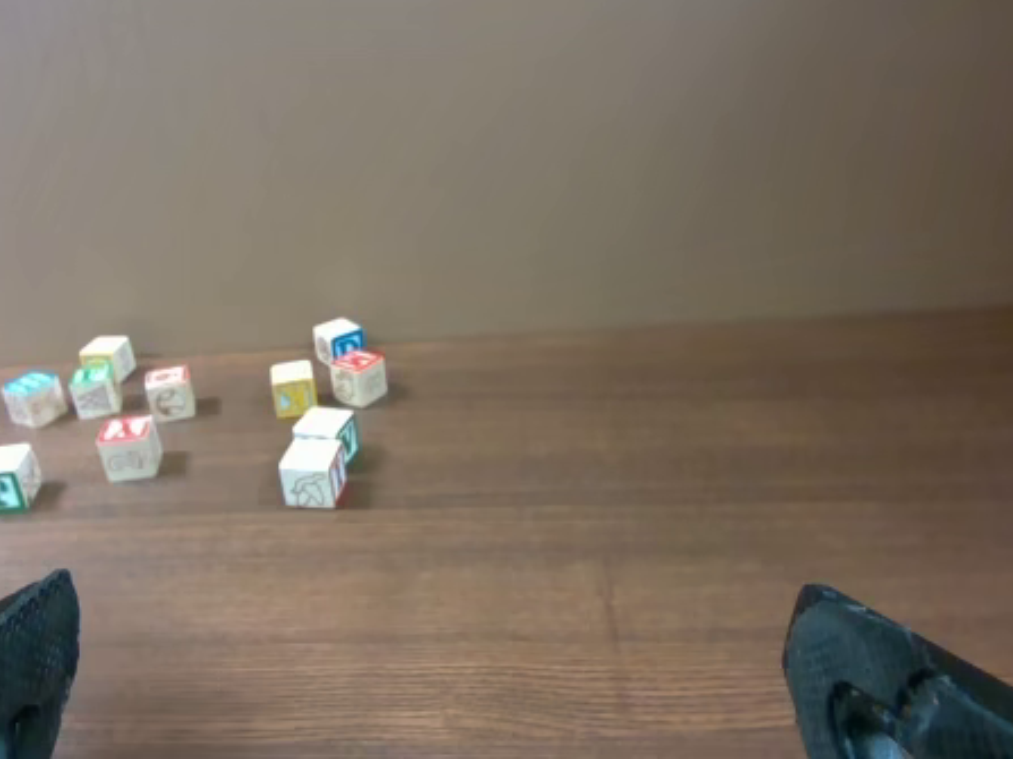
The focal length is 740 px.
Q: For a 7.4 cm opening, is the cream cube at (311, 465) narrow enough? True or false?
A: True.
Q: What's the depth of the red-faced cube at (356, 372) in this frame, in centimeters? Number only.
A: 52.8
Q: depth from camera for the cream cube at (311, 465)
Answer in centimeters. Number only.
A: 42.1
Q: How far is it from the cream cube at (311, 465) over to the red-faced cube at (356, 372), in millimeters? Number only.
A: 119
